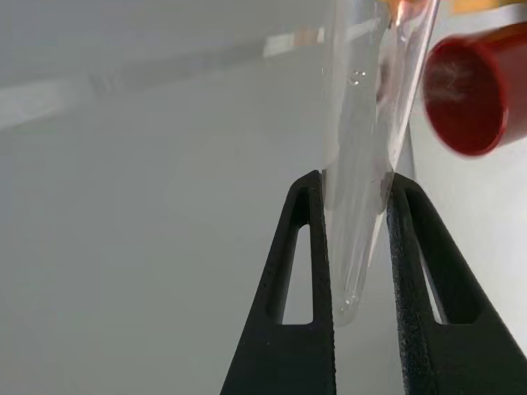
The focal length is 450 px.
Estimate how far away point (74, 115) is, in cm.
38.3
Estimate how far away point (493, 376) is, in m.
0.070
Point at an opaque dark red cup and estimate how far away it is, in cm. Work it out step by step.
Location: (510, 74)
Edge pixels: (499, 29), (520, 138)
Size in pixels = sqrt((520 - 499)^2 + (138 - 29)^2) = 111 px
True size ≈ 7.0 cm
Depth = focal length * true size / size in pixels = 450 * 7.0 / 111 = 28.4 cm
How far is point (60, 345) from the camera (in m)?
0.434
